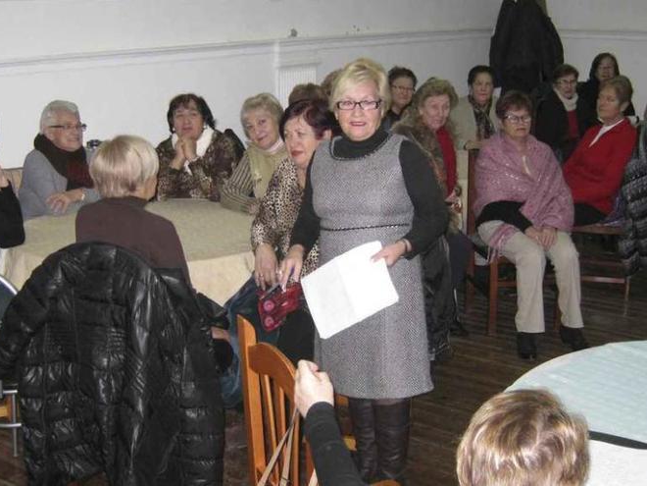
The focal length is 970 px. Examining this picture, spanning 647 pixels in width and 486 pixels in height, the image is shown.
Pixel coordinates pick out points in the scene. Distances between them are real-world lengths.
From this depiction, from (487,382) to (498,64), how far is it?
15.3 ft

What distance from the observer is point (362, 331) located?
2724 mm

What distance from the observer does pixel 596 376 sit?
2230mm

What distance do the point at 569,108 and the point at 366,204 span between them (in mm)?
4366

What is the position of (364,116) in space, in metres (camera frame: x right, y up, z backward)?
(0.11, 0.35, -2.68)

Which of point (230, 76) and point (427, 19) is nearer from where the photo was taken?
point (230, 76)

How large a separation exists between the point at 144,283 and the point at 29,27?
10.1 ft

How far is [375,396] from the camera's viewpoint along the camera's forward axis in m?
2.75

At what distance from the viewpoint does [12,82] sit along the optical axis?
4.97 m

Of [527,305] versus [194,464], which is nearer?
[194,464]

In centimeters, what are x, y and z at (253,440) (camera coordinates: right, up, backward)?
(-14, -40, -198)

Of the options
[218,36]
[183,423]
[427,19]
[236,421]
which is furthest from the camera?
[427,19]

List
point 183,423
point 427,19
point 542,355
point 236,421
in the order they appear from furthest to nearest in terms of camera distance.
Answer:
point 427,19, point 542,355, point 236,421, point 183,423

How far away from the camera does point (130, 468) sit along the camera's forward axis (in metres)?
2.58

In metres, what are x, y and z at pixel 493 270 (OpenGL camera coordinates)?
(0.81, -0.13, -4.62)

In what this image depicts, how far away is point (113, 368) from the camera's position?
2547 millimetres

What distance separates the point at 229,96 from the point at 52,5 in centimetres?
143

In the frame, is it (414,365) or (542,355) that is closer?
(414,365)

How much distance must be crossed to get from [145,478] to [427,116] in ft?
8.87

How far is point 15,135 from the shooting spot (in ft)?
16.5

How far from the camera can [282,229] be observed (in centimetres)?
327

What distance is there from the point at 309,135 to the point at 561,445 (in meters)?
1.97

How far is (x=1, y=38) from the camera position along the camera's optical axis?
193 inches
